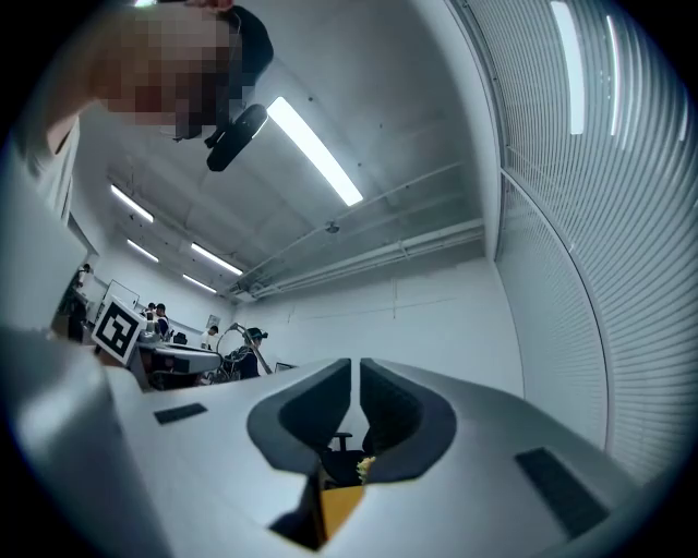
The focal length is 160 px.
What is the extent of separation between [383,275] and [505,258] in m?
1.739

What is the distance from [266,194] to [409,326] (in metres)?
3.066

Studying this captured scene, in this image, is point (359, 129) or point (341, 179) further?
point (359, 129)

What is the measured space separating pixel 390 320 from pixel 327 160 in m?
2.009

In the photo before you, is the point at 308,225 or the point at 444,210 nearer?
the point at 444,210

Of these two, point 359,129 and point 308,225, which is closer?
point 359,129

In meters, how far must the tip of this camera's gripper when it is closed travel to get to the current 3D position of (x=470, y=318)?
1.998

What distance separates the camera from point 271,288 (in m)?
3.483

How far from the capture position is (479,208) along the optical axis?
58.66 inches

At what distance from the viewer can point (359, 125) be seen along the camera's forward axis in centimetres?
155.6

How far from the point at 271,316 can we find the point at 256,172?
11.003 feet

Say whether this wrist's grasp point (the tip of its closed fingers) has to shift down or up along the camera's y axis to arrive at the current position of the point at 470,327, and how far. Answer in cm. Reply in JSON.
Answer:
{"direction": "down", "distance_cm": 48.5}

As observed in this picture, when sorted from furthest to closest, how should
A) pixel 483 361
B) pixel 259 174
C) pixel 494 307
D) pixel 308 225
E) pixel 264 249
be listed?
pixel 264 249 → pixel 308 225 → pixel 259 174 → pixel 494 307 → pixel 483 361

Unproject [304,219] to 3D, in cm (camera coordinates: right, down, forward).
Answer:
(-95.8, -109.5, 289.0)

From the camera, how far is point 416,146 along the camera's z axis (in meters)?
1.683

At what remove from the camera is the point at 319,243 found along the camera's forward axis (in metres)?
3.165

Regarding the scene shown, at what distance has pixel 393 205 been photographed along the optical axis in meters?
2.359

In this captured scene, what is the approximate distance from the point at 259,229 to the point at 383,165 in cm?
272.9

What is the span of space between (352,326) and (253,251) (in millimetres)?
3093

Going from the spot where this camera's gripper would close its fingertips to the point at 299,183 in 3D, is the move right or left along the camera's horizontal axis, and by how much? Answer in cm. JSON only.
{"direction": "left", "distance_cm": 87.8}

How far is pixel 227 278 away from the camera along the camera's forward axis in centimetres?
473.9

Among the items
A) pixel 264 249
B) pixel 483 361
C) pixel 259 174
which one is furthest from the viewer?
pixel 264 249

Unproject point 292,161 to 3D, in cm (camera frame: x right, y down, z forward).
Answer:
(-90.7, -166.5, 197.8)

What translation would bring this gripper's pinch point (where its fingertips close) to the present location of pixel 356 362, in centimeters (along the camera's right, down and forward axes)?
(0.2, 112.7, 205.5)

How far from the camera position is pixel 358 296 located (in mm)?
2723

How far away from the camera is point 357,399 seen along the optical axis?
1.884 meters

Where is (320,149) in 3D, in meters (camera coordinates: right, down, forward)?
(-0.312, -1.107, 1.189)
